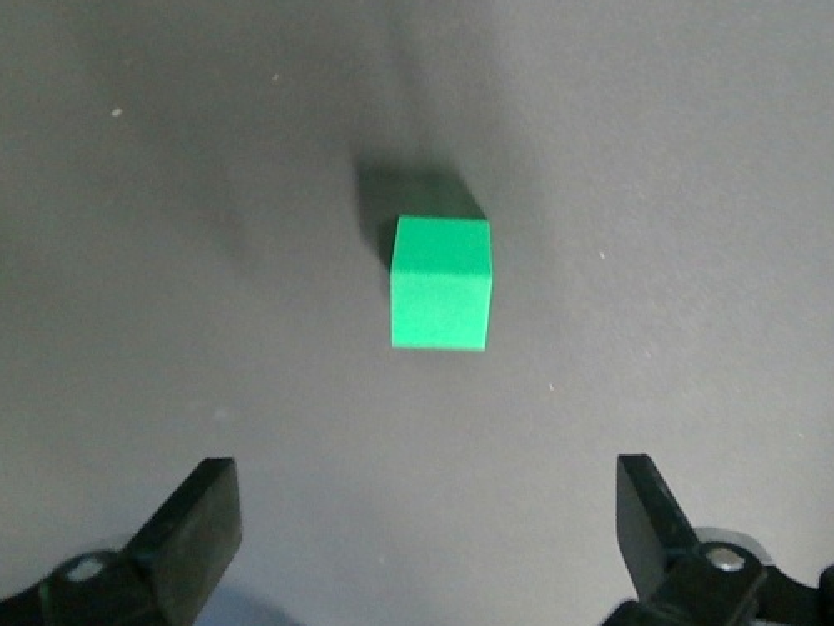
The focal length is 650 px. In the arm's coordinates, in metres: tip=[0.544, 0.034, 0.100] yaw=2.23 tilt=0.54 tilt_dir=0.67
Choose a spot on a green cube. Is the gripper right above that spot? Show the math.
Green cube: at (441, 259)
Where the gripper would land: (437, 304)
Error right in the image ≈ 0.002 m
Error up in the image ≈ 0.012 m
Image right, in the arm's axes = (cos(yaw), sin(yaw)) = (cos(2.23), sin(2.23)) = (-0.612, 0.790)
Image up, in the arm's axes = (-sin(yaw), cos(yaw)) = (-0.790, -0.612)
Move = error right × image right + error up × image up = 0.002 × (-0.612, 0.790) + 0.012 × (-0.790, -0.612) = (-0.011, -0.006) m
New position = tip + move = (0.544, 0.034) + (-0.011, -0.006) = (0.533, 0.028) m
Length of the move = √((-0.011)² + (-0.006)²) = 0.013 m
Lined up (within 0.02 m)? 0.013 < 0.02, so yes
